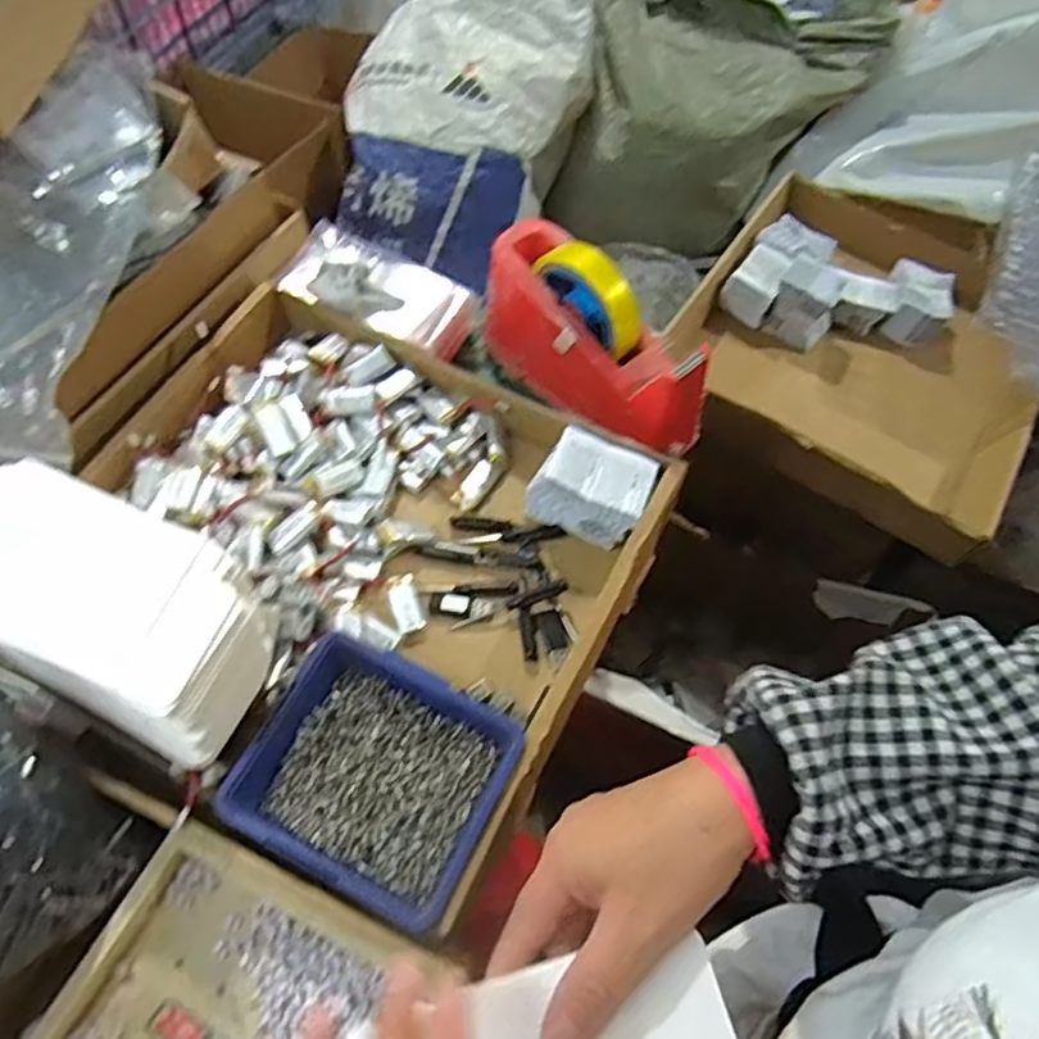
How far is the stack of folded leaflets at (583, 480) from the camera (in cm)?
56.6
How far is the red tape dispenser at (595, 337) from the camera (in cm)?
58.7
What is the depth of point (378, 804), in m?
0.435
